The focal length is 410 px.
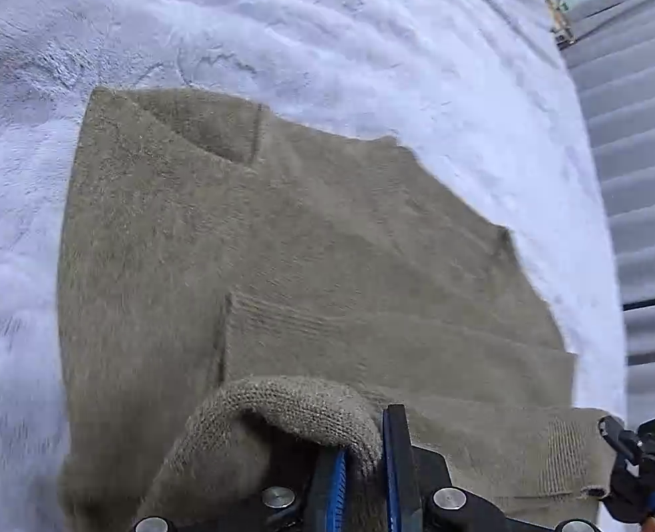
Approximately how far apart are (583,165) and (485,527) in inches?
34.52

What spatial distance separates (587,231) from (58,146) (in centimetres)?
76.1

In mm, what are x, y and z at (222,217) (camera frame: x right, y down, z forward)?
(-51, -24, 193)

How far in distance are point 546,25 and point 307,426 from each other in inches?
49.89

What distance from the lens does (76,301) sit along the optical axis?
141mm

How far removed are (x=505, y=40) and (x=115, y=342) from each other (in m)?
0.77

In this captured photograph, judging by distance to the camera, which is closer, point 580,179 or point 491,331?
point 491,331

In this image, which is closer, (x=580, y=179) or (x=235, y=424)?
(x=235, y=424)

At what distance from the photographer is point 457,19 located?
1.636 feet

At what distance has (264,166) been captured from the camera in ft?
0.71

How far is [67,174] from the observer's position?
156 millimetres

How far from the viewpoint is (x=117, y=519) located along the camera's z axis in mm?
126

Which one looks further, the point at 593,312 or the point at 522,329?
the point at 593,312

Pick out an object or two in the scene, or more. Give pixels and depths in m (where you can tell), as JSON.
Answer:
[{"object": "fluffy lilac bedspread", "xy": [0, 137]}, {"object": "olive knitted sweater", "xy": [247, 257], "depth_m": 0.197}]

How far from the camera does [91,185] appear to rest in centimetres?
15.3

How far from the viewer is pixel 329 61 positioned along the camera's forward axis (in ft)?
0.87

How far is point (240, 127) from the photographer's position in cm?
21.0

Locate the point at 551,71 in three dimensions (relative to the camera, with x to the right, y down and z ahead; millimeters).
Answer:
(504, -474, 783)
